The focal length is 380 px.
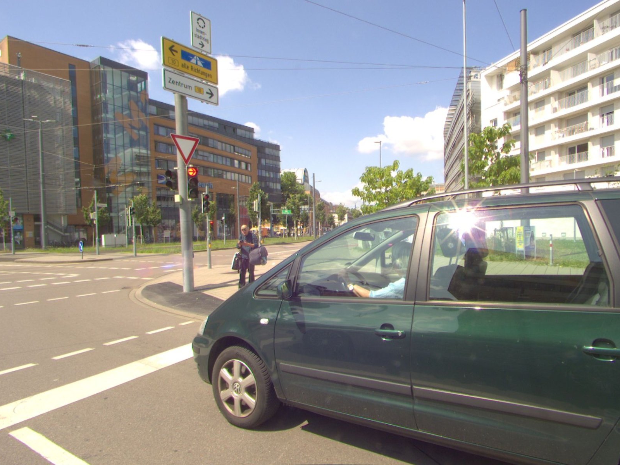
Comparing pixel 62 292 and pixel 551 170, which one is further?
pixel 551 170

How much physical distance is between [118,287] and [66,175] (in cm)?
5926

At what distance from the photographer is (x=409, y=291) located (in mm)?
3825

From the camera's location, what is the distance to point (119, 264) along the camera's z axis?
19.4 meters

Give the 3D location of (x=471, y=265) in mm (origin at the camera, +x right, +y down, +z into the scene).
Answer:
(1248, 242, 2863)

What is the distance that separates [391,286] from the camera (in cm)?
387

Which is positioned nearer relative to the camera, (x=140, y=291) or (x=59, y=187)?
(x=140, y=291)

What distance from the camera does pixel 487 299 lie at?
342cm

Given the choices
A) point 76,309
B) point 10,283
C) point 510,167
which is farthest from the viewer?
point 510,167

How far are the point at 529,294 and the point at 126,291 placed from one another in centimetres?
1049

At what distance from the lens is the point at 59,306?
8.68 meters

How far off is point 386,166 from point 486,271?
26.4 m

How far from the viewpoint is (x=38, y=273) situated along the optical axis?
609 inches

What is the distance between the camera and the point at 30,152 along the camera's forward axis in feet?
179

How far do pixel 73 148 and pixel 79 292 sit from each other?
192 feet

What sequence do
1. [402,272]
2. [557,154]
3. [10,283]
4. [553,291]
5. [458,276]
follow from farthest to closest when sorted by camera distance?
[557,154]
[10,283]
[553,291]
[402,272]
[458,276]

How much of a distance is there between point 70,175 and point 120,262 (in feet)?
171

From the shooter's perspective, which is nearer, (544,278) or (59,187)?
(544,278)

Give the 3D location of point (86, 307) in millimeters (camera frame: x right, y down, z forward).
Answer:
(-4921, 1593, 8684)

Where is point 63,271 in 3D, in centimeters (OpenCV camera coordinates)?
(-1012, 155, 1629)

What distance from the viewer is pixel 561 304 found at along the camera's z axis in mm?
3137

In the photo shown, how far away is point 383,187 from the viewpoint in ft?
83.9

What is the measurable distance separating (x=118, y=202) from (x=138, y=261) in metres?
52.6
